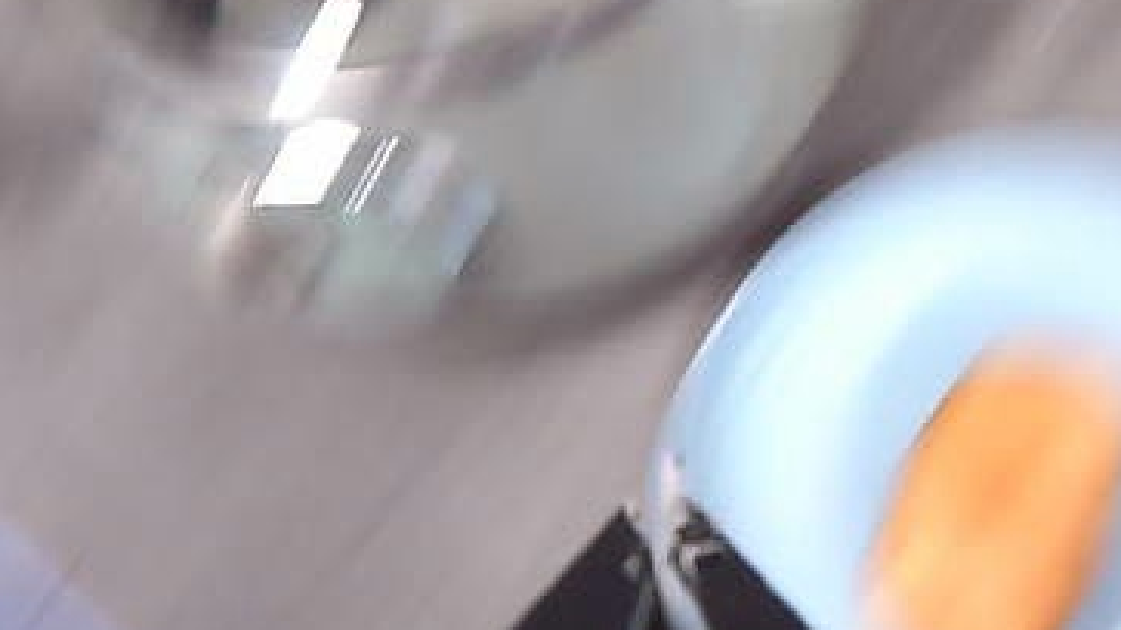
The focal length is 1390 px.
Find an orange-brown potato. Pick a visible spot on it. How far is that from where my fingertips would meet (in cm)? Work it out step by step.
Where the fingertips would meet: pixel (659, 539), depth: about 13.4 cm
Orange-brown potato: pixel (995, 529), depth: about 34.4 cm
Ahead = object depth - fingertip depth = 34.4 - 13.4 = 21.0 cm
Right of the fingertips: about 8.3 cm
Down from the fingertips: about 3.8 cm
Distance = sqrt(ahead^2 + right^2 + down^2) = sqrt(21.0^2 + 8.3^2 + 3.8^2) = 22.9 cm
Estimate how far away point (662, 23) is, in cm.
35.3
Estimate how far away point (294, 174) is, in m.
0.36
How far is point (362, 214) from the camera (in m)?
0.37
